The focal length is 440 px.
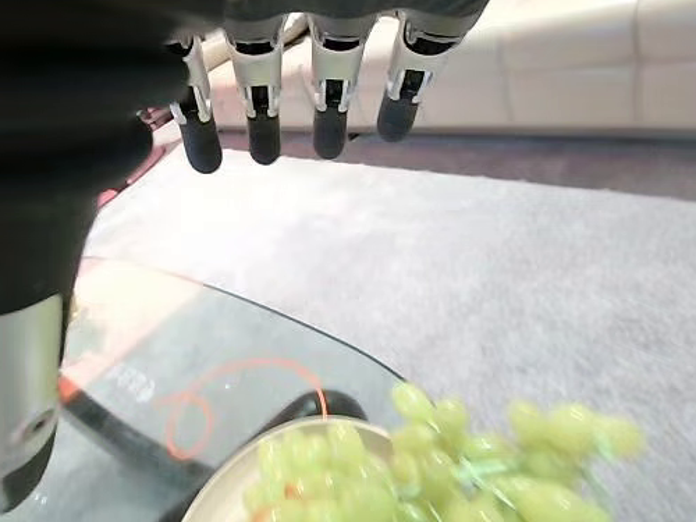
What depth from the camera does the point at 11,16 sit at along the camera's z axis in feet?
0.157

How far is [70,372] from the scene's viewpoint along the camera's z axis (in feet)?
1.819

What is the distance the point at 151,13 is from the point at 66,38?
0.011 meters

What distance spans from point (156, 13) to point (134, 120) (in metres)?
0.017

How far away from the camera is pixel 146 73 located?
2.36 inches

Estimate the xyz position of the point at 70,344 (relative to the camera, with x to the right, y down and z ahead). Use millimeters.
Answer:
(-402, 122, 601)

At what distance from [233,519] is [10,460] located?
0.862 ft

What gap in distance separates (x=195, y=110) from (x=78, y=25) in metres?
0.155

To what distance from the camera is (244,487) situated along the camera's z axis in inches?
12.66

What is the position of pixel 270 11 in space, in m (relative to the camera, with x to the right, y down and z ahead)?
(-0.018, -0.058, 0.101)

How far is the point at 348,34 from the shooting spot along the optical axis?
144mm

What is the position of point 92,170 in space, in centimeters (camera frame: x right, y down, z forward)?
(-4.0, -1.4, 6.5)

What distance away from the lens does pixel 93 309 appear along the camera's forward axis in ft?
2.135

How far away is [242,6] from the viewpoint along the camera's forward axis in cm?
9.7

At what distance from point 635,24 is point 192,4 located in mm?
1141

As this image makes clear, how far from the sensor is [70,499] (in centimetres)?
40.4

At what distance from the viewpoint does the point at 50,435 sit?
0.094 m
